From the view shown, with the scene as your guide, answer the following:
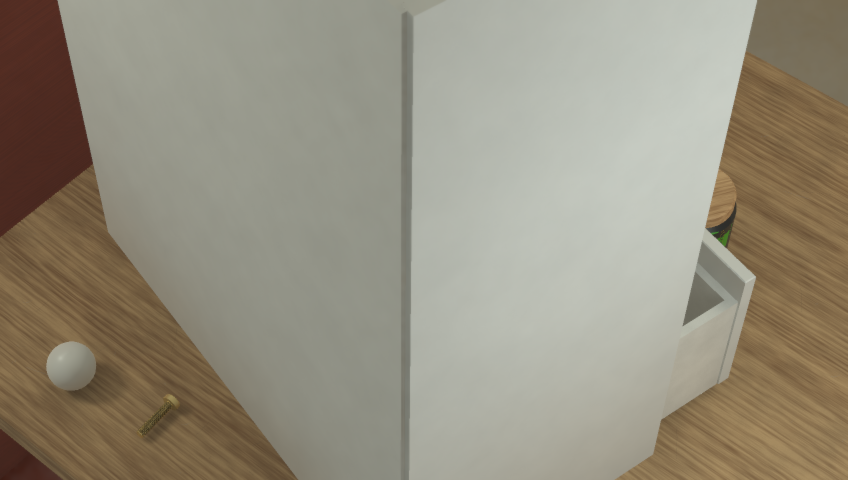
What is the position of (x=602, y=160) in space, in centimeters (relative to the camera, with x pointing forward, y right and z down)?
(104.5, 11.1, -4.9)

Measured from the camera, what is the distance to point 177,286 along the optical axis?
57.81 inches

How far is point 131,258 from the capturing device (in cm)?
156.5

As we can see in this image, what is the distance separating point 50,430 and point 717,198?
62.3cm

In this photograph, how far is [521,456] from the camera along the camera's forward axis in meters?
1.279

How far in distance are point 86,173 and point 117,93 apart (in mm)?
317

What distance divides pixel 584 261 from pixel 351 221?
7.12 inches

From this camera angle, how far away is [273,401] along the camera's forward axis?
137.9 centimetres

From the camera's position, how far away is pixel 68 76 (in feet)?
6.067

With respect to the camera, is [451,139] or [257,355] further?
[257,355]

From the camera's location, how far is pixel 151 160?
1.347 m

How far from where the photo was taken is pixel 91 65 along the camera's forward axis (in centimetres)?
136.5

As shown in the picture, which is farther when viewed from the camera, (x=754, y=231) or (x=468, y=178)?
(x=754, y=231)

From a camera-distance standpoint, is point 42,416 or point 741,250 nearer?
point 42,416

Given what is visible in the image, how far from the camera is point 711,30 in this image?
102.0cm

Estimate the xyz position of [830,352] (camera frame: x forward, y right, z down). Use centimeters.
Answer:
(151.9, 36.8, 10.2)

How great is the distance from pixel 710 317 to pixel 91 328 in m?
0.557
